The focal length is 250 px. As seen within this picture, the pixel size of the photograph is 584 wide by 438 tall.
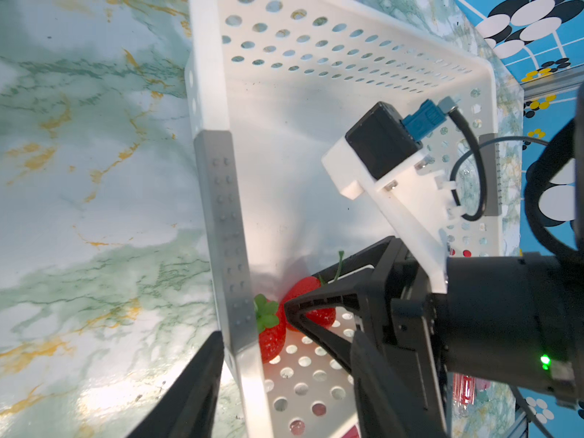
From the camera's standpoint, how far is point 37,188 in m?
0.118

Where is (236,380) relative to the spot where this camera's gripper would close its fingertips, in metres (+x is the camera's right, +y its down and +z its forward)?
(-0.020, 0.020, 0.013)

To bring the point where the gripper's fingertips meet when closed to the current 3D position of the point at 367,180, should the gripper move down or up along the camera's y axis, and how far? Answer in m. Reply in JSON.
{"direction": "up", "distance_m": 0.065}

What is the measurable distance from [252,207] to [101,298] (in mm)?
107

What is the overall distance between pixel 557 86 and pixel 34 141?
95.1cm

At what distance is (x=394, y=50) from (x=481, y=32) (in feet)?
1.528

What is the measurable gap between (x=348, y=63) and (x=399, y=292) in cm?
16.0

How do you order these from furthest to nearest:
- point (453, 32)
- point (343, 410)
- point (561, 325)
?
point (453, 32)
point (343, 410)
point (561, 325)

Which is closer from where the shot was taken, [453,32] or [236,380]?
[236,380]

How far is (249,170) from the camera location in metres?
0.185

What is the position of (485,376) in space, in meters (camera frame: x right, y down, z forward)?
(0.091, 0.069, 0.123)

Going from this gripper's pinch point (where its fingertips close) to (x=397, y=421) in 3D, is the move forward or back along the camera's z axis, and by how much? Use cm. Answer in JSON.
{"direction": "back", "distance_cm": 3.6}

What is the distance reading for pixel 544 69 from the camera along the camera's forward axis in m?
0.586

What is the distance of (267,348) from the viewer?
171mm

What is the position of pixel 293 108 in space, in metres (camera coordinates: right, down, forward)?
(0.001, -0.088, 0.206)

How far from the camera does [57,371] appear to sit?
0.418 ft

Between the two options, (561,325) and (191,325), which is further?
(191,325)

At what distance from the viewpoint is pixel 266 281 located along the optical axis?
0.199 m

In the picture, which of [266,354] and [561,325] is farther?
[266,354]

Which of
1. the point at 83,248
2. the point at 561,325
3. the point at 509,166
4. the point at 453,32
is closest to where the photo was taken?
the point at 561,325

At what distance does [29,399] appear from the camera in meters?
0.122

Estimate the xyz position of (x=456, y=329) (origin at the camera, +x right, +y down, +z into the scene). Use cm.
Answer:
(8.1, 5.0, 12.7)

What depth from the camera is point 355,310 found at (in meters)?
0.145

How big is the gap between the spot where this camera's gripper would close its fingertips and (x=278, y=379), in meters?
0.095

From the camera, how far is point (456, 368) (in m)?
0.130

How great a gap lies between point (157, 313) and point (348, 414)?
0.426 ft

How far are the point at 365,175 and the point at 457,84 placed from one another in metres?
0.229
